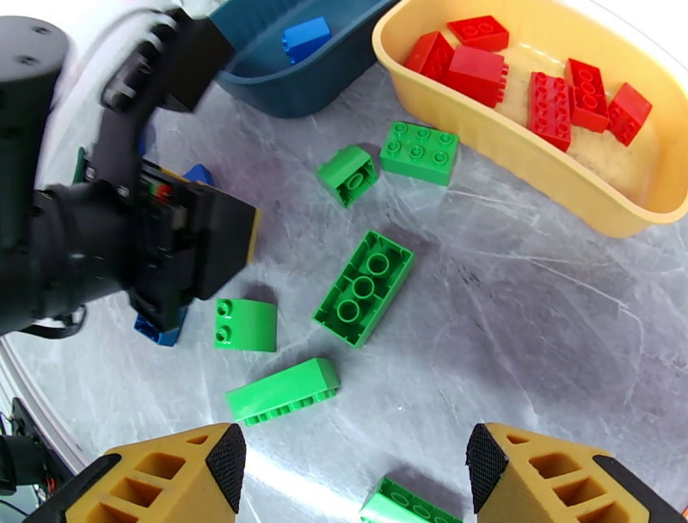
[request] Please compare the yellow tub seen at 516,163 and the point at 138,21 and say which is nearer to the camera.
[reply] The yellow tub seen at 516,163 is nearer the lens.
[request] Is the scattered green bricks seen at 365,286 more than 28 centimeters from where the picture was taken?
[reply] no
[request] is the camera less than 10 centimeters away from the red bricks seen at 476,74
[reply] no
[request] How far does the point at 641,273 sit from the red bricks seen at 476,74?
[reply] They're about 18.5 centimeters apart.
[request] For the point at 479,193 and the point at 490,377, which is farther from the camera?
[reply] The point at 479,193 is farther.
